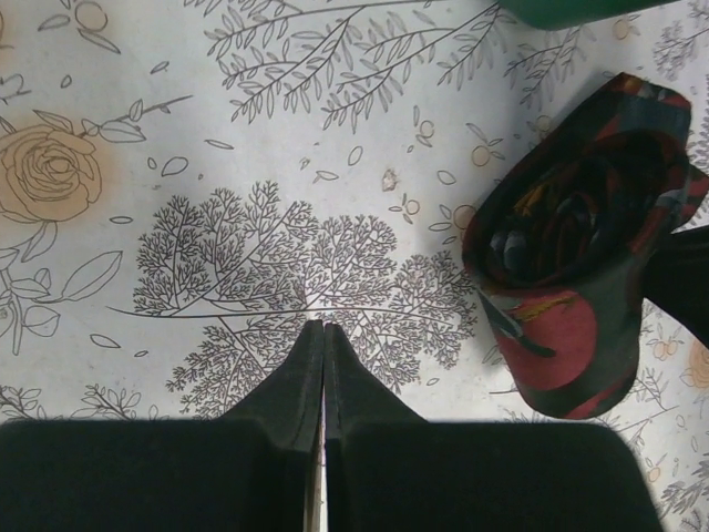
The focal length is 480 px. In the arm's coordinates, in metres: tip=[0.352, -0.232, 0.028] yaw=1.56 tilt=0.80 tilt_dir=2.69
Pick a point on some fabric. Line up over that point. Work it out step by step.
Fabric: pixel (606, 187)
Spot straight below the gripper: (304, 316)
Gap right in the image ≈ 0.103 m
Gap up in the image ≈ 0.045 m
Image right, in the arm's axes = (cos(yaw), sin(yaw)) = (cos(1.56), sin(1.56)) = (0.011, 1.000)
Image up, in the arm's axes = (-sin(yaw), cos(yaw)) = (-1.000, 0.011)
Move = gap right × image right + gap up × image up = 0.103 × (0.011, 1.000) + 0.045 × (-1.000, 0.011) = (-0.044, 0.103) m
New position = tip + move = (0.352, -0.232) + (-0.044, 0.103) = (0.308, -0.129) m
Length of the move = √((-0.044)² + 0.103²) = 0.112 m
Lined up to begin with (within 0.02 m)? 0.112 ≥ 0.02, so no
